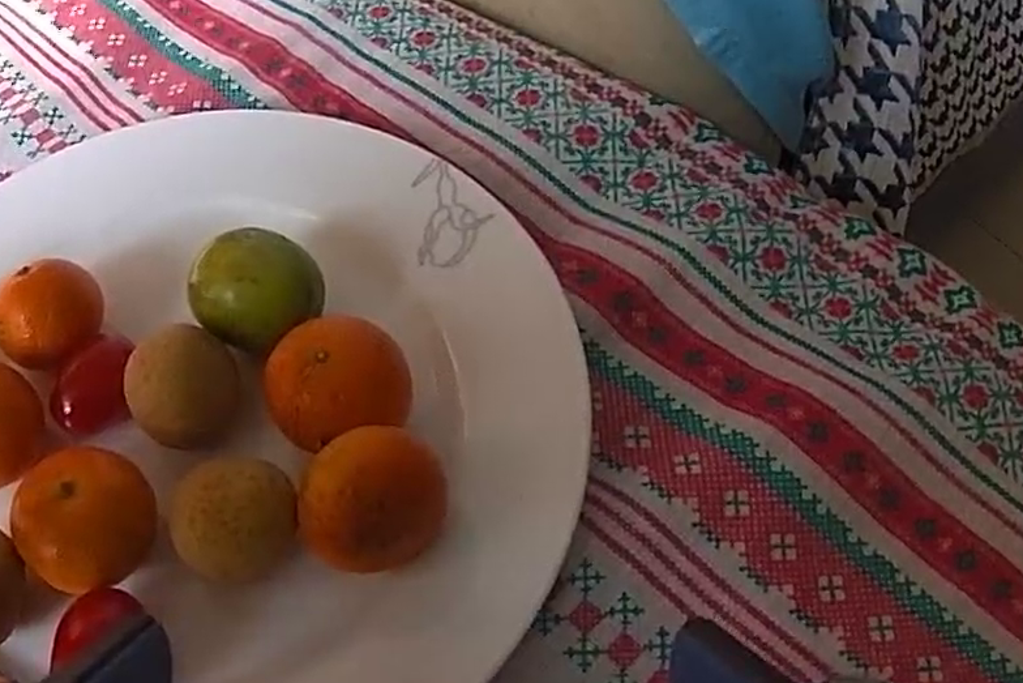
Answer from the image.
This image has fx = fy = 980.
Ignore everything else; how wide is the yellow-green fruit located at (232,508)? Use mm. 26 millimeters
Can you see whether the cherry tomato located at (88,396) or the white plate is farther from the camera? The cherry tomato
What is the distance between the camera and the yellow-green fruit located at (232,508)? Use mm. 192 millimeters
